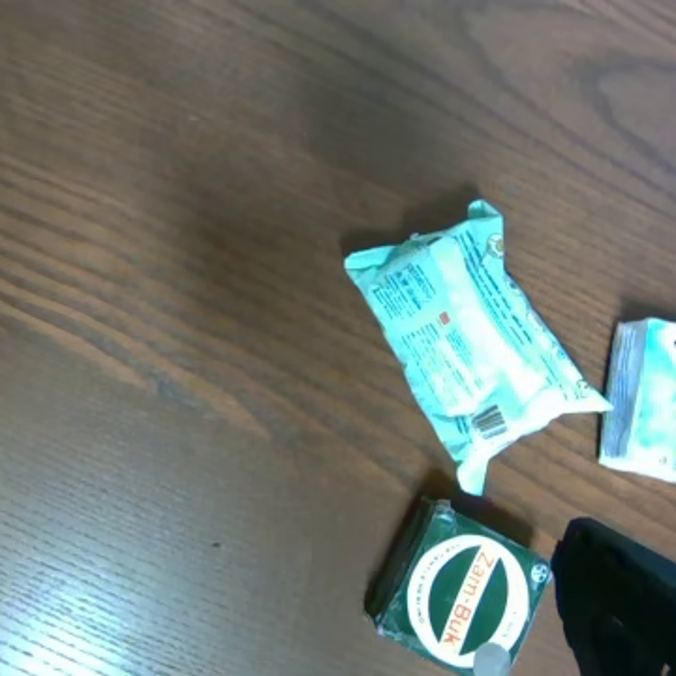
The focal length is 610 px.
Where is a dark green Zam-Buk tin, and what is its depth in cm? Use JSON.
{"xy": [459, 590], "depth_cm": 26.8}
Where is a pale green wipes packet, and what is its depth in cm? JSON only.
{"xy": [496, 382], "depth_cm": 27.2}
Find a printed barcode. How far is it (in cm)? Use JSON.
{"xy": [487, 421], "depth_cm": 27.3}
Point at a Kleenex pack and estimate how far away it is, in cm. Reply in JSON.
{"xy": [675, 363], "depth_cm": 28.7}
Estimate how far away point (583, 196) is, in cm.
32.8
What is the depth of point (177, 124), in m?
0.312
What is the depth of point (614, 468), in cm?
29.3
